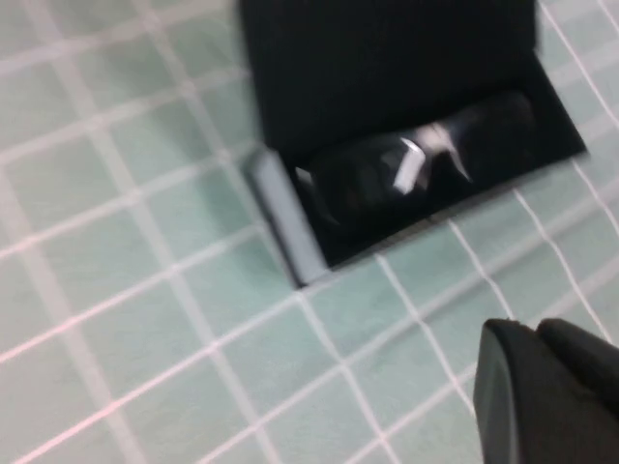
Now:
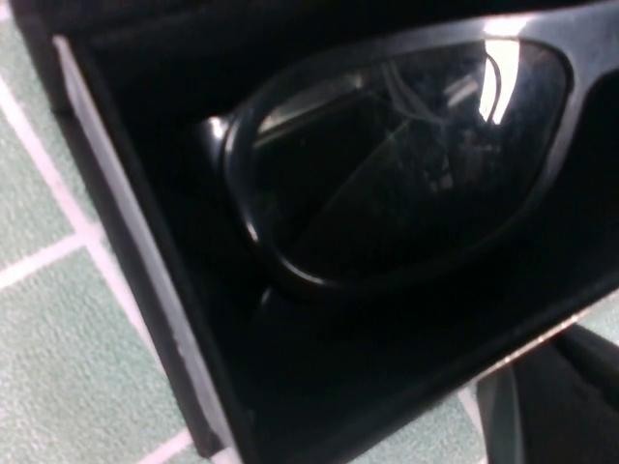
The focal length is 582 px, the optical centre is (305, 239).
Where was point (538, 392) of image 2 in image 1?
on the gripper
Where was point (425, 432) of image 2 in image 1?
[401, 285]
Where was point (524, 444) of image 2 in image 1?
on the gripper
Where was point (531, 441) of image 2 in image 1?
on the gripper
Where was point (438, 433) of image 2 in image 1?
[407, 286]
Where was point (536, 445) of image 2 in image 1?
on the gripper
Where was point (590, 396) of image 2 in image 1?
on the gripper
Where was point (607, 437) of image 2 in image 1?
on the gripper
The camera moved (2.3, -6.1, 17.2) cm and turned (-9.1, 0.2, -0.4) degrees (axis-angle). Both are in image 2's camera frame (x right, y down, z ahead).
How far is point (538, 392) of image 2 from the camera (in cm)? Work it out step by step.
In image 1: it moves with the camera, so can't triangulate
Depth ~ 8.1 cm
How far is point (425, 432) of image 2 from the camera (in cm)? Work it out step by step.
In image 1: (401, 285)
Lens distortion: small
With the camera's turn undone = (401, 285) rotated by (9.1, -0.2, 0.4) degrees = (399, 193)
Disparity in y = 193 - 432 = -239 px
Pixels from centre = 193 - 239 = -46 px
Depth = (focal length * move down - pixels from centre * move ahead) / disparity = (582 * (-6.1) - (-46) * 17.2) / (-239) = (-3550.2 - (-791.2)) / (-239) = -2759 / (-239) = 11.5 cm
